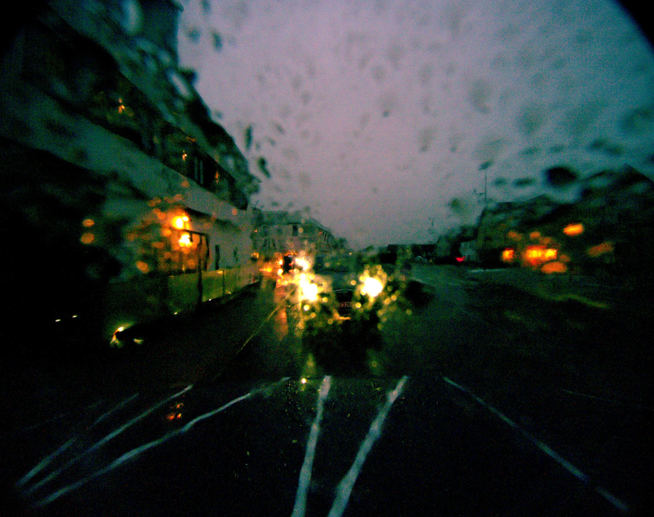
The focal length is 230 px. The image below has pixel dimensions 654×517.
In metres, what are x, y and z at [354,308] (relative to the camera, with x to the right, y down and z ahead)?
(0.53, 0.97, 4.76)

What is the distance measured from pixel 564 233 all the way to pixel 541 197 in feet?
47.9

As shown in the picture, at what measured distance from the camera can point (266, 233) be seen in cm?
5546

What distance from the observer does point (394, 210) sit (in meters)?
8.67

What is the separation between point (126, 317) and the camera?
3.65 m

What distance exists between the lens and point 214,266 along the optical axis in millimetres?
11431

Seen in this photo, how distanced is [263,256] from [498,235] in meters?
50.6

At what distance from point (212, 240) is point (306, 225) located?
145ft

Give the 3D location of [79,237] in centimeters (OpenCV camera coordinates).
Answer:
(-605, -56, 558)

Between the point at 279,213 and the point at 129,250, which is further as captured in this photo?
the point at 279,213

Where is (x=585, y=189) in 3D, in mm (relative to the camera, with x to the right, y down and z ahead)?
(32385, -8984, 28947)

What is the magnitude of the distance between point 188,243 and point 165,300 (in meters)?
5.58

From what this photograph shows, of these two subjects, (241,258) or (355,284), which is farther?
(241,258)

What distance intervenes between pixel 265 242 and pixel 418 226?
50266 mm

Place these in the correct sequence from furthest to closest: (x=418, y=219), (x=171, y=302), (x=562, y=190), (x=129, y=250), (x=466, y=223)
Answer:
1. (x=466, y=223)
2. (x=562, y=190)
3. (x=418, y=219)
4. (x=129, y=250)
5. (x=171, y=302)

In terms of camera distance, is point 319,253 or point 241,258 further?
point 319,253

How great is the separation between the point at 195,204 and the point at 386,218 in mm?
7958

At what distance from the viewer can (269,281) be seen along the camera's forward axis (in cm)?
1523

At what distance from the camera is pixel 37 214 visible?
5171 mm

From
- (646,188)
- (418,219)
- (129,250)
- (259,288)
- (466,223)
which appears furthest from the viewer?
(466,223)

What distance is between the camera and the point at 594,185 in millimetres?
28068

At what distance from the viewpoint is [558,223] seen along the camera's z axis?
29.1 meters

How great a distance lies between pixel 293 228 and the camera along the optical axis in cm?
5412
